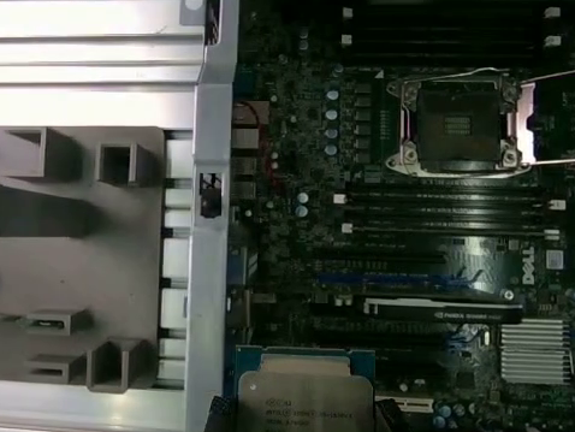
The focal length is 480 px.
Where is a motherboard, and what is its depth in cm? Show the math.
Location: (428, 167)
Edge pixels: (424, 419), (437, 0)
Size in pixels = √((437 - 424)² + (419 - 0)²) = 419 px
Real size ≈ 30.3 cm
Distance from the camera = focal length · real size / size in pixels = 480 · 30.3 / 419 = 34.7 cm
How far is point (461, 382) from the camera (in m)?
0.334
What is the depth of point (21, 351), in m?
0.379
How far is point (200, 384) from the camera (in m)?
0.203
